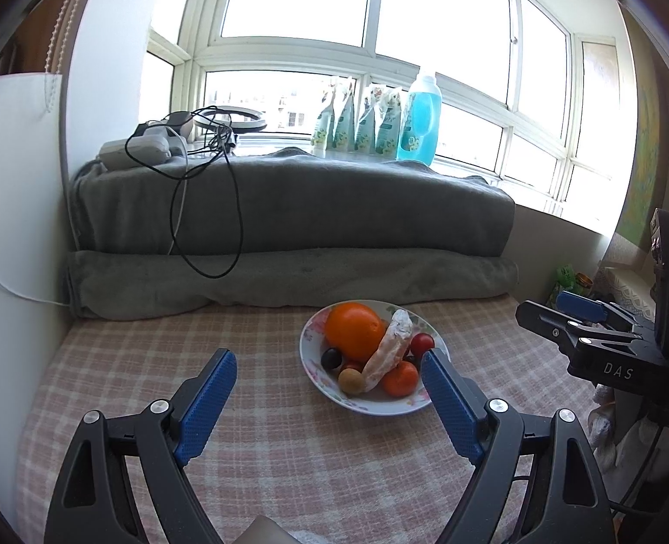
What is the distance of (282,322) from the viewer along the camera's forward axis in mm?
365

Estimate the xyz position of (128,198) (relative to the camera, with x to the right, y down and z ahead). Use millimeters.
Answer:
(-302, -111, 295)

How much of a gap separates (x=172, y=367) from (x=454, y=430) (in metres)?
0.309

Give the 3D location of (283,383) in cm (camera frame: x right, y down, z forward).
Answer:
(-5.7, 12.5, 27.8)

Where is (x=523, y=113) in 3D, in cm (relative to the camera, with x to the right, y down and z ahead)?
(113.0, -95.0, 107.6)

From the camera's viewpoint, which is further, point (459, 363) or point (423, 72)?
point (423, 72)

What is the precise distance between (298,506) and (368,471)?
73 millimetres

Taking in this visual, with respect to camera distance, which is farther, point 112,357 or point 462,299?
point 462,299

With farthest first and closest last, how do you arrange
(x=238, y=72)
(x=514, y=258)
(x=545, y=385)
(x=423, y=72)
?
(x=238, y=72), (x=423, y=72), (x=514, y=258), (x=545, y=385)

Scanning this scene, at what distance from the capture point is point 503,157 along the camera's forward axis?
3.999 feet

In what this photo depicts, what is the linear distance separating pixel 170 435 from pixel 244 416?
204mm

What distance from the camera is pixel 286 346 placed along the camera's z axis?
327 millimetres

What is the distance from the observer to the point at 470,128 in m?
1.150

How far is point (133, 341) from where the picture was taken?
27.6cm

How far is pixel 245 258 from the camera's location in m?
0.362

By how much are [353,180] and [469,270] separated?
0.272m

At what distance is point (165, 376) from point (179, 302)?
118 millimetres

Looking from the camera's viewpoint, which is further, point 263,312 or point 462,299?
point 462,299

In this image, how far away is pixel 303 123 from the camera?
989 mm

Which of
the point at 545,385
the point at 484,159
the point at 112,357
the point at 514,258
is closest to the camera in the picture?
the point at 112,357

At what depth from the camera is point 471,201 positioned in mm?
428

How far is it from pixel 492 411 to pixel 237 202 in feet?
1.118

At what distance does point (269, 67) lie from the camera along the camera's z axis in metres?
0.814
